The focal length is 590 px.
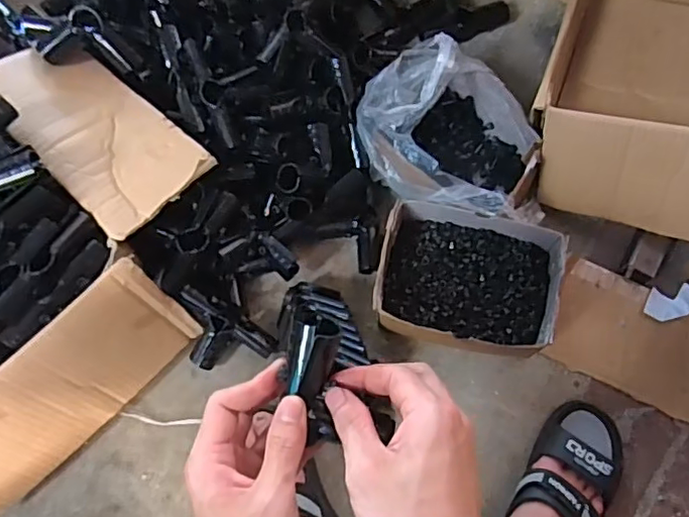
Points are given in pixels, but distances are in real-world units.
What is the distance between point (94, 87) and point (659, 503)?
2.744ft

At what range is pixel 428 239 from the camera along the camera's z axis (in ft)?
2.37

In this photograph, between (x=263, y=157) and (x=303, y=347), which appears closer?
(x=303, y=347)

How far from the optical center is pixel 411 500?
30.1cm

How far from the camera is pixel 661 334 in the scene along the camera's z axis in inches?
27.94

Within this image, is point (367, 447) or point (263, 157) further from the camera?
point (263, 157)

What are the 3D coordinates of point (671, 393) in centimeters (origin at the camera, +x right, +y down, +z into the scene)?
(42.0, 17.3, 68.9)

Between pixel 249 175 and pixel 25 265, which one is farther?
pixel 249 175

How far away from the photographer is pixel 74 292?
2.145 ft

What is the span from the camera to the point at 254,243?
726 mm

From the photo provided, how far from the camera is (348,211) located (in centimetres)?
75.6

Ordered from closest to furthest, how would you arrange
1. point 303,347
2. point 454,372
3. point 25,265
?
point 303,347
point 25,265
point 454,372

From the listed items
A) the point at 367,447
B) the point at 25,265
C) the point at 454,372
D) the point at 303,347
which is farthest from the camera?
the point at 454,372

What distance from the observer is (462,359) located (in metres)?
0.72

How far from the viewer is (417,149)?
665mm

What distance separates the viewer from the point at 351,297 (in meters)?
0.77

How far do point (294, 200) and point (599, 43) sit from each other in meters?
0.49

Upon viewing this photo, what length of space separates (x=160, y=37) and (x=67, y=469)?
520mm

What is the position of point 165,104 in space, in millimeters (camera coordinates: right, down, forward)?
(-208, -183, 774)

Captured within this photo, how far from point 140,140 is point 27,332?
0.24m

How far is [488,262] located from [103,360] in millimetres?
454

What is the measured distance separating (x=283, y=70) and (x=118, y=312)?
33.9cm

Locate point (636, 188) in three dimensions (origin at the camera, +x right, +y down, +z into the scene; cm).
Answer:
(36.0, -8.6, 68.5)
